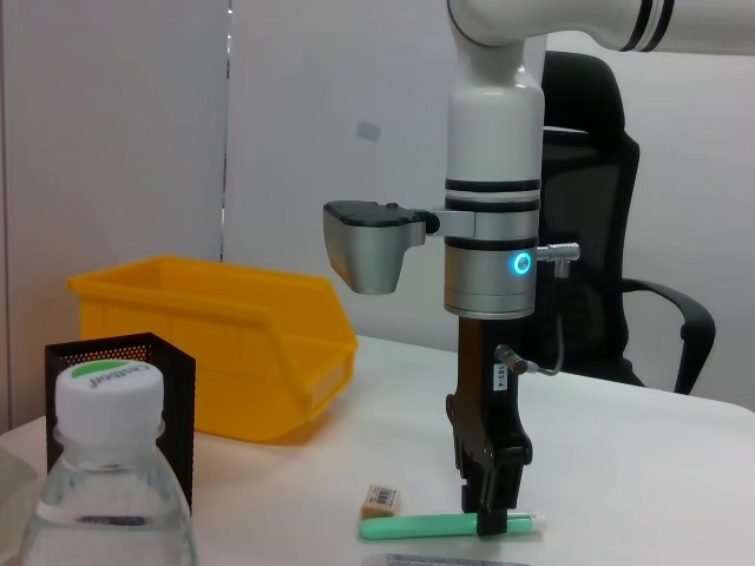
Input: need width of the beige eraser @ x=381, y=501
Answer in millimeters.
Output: 24 mm
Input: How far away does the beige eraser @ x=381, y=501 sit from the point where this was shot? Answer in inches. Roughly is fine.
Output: 19 in
